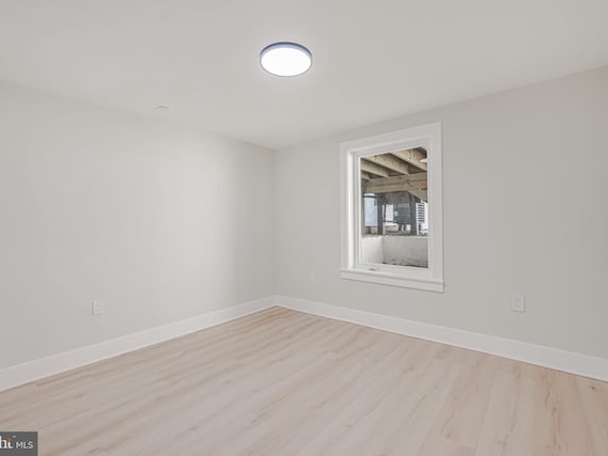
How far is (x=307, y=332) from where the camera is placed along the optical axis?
337 centimetres

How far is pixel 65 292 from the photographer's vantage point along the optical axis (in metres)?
2.61

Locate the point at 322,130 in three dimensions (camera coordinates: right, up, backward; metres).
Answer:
(0.22, 1.17, -3.71)

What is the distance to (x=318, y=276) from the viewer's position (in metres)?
4.03

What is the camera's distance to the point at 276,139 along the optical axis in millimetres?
4006

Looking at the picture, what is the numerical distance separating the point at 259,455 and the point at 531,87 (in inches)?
129

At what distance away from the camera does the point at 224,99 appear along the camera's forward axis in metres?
2.75

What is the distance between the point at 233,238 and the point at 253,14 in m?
2.71

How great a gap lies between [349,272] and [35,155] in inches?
124

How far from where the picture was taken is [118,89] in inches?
98.7

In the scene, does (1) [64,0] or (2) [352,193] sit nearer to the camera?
(1) [64,0]

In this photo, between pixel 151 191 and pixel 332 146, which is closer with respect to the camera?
pixel 151 191

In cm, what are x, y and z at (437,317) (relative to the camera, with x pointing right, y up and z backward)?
(133, -89, -304)

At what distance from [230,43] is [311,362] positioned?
2485 mm

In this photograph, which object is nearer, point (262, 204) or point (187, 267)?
point (187, 267)

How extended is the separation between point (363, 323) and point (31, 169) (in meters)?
3.44

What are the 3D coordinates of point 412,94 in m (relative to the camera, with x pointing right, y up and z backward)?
(0.95, 1.17, -2.68)

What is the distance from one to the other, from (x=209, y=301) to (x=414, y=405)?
8.17 ft

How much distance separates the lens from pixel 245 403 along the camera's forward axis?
2.06 metres

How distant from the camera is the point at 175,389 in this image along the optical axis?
2.25 metres

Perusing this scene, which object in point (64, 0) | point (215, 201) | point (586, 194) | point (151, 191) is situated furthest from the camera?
point (215, 201)

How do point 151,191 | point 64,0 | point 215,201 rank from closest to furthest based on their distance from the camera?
point 64,0 → point 151,191 → point 215,201

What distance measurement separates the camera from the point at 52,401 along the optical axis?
211 centimetres
